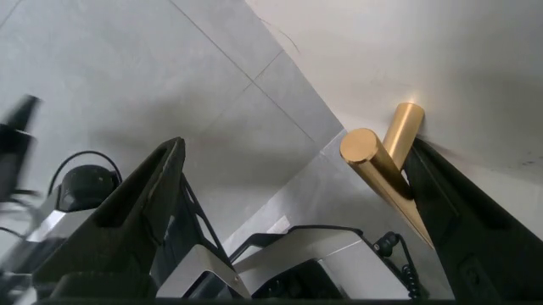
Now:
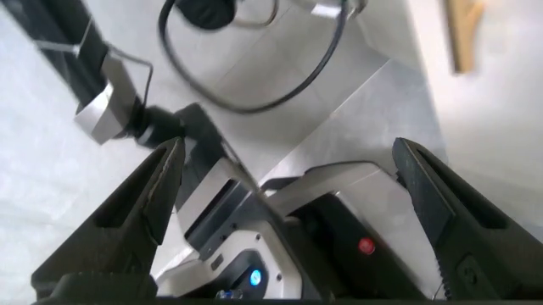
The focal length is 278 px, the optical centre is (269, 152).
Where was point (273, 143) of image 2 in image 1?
[261, 180]
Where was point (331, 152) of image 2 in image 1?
[319, 191]
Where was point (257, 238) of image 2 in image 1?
out of view
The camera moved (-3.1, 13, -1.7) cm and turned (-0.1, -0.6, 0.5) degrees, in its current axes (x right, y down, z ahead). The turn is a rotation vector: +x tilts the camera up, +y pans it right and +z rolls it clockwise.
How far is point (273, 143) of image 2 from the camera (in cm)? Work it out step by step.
Match in image 1: (261, 180)
Lens distortion: small
Without the rotation = (261, 180) rotated by (0.1, 0.6, -0.5) degrees = (264, 180)
Disparity in y = 180 − 143 = 37 px
Pixels from centre = 180 − 152 = 28 px
Depth = (focal length × move down − pixels from centre × move ahead) / disparity = (278 × 13 − 28 × (-1.7)) / 37 = (3614 − (-47.6)) / 37 = 3661.6 / 37 = 99.0 cm
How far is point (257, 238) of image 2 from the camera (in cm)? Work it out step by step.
Match in image 1: out of view, so can't triangulate
Estimated depth ≈ 36.6 cm
